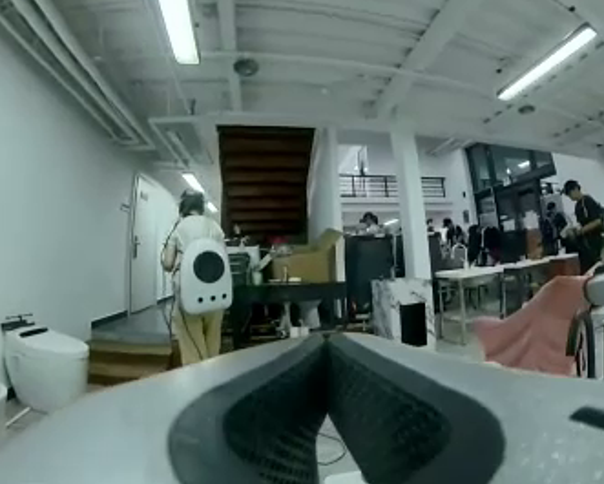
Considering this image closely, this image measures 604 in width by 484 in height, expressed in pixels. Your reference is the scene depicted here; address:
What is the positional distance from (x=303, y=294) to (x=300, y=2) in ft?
7.834

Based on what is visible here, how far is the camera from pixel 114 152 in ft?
10.224

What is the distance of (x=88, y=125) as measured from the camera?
2.463 meters

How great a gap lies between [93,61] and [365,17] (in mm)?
2447

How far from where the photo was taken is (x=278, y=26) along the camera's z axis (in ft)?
6.103

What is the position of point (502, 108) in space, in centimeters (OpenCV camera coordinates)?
(281.5, -179.0, 298.5)

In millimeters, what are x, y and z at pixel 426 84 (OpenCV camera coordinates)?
(1423, -1775, 2636)

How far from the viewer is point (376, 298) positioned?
9.385ft

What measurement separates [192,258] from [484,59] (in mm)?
3203

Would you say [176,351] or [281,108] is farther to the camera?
[281,108]

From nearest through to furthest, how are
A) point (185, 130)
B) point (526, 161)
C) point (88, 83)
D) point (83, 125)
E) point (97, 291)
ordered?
point (88, 83), point (83, 125), point (97, 291), point (185, 130), point (526, 161)

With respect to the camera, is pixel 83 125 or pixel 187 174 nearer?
pixel 83 125

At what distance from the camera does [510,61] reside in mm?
2038

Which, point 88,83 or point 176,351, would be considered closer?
point 88,83

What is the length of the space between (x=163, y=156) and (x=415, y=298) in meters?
4.166

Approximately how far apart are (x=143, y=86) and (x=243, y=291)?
2.460 m

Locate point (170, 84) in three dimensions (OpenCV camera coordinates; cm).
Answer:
(-147.4, -166.7, 256.2)

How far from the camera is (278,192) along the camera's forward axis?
4321 millimetres

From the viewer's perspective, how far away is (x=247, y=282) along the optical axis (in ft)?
9.486

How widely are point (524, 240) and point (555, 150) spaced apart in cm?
180.7

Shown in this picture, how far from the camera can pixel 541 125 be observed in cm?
330.2

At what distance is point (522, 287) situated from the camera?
10.688ft

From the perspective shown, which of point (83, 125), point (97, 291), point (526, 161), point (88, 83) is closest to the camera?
point (88, 83)
